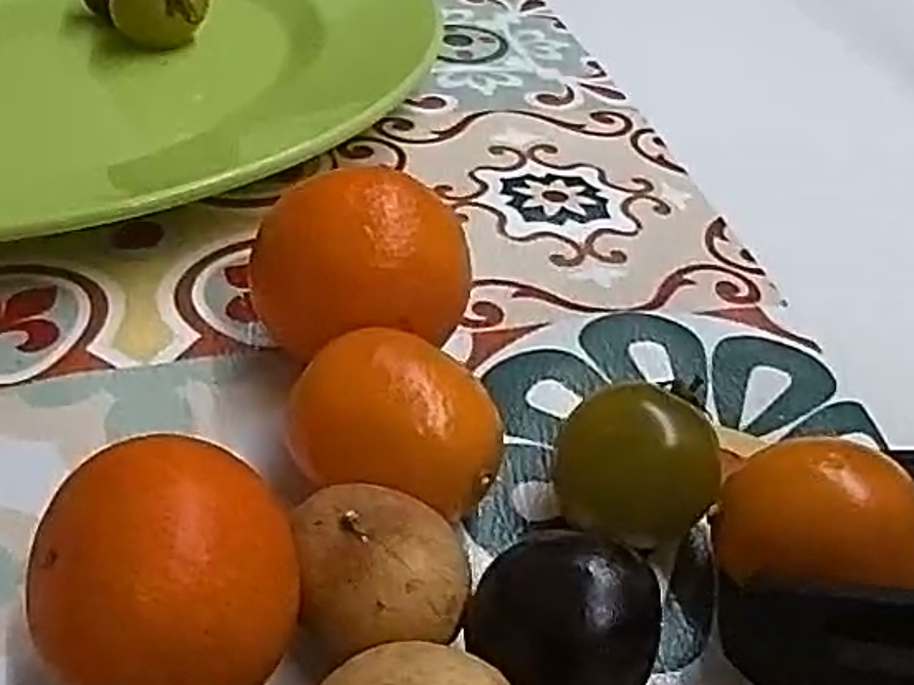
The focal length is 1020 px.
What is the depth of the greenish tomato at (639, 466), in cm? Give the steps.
Real size ≈ 2.7 cm
Endpoints: (558, 437), (715, 494)
Size in pixels = √((715 - 558)² + (494 - 437)²) = 167 px
Distance = focal length × real size / size in pixels = 1020 × 2.7 / 167 = 16.5 cm
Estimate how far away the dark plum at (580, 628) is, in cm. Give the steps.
Real size ≈ 2.7 cm
Endpoints: (477, 586), (656, 660)
Size in pixels = √((656 - 477)² + (660 - 586)²) = 194 px
Distance = focal length × real size / size in pixels = 1020 × 2.7 / 194 = 14.2 cm
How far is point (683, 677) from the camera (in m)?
0.155
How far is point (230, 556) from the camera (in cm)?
12.4
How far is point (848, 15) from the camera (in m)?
0.369
